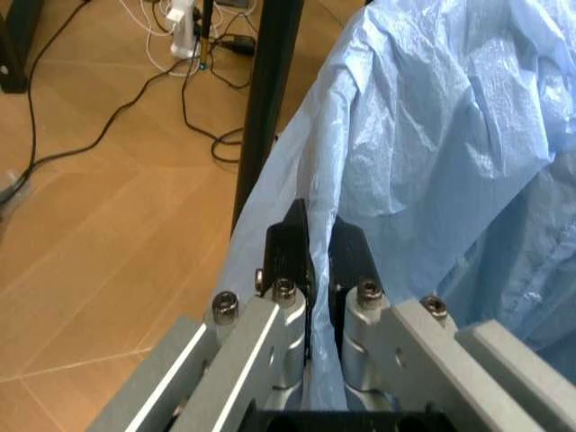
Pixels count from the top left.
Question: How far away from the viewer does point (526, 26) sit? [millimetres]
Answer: 121 millimetres

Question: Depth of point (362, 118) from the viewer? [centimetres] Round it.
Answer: 12 centimetres

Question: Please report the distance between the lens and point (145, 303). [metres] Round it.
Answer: 0.64 metres

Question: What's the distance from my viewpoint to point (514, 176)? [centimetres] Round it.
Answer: 13 centimetres

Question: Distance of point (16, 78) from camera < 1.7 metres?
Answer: yes

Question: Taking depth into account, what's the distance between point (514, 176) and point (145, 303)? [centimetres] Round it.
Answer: 67 centimetres

